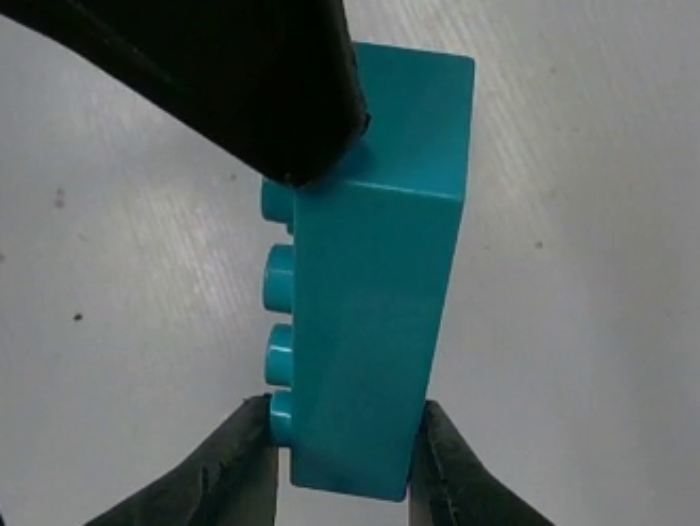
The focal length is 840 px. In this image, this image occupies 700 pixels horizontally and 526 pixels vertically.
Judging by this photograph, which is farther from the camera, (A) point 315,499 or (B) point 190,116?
(A) point 315,499

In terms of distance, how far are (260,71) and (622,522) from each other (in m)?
0.33

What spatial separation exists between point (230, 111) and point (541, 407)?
0.31m

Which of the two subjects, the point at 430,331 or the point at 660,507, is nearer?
the point at 430,331

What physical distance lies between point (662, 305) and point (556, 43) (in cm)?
12.6

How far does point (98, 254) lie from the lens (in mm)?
395

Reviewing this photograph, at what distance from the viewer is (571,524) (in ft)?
1.19

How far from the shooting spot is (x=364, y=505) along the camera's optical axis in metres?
0.37

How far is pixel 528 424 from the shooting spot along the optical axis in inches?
14.46

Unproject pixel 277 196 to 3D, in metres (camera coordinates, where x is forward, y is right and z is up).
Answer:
(0.108, -0.009, 0.008)

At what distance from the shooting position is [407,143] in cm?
10.1

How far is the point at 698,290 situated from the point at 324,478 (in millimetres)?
279

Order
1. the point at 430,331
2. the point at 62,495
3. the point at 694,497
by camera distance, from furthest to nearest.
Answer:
the point at 62,495
the point at 694,497
the point at 430,331

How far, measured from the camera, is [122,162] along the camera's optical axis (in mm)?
397

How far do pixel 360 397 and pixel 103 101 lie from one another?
1.042 ft

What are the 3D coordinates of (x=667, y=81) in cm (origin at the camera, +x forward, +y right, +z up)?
(37.1, 14.1, 8.0)

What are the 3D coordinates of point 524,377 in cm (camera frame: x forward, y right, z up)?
(36.9, 7.8, -5.1)

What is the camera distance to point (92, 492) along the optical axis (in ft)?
1.27

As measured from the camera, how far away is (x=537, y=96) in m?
0.38

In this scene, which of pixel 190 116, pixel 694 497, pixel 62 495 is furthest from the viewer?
pixel 62 495

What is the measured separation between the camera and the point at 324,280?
0.344 ft

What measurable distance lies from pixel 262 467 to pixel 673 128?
0.30 m
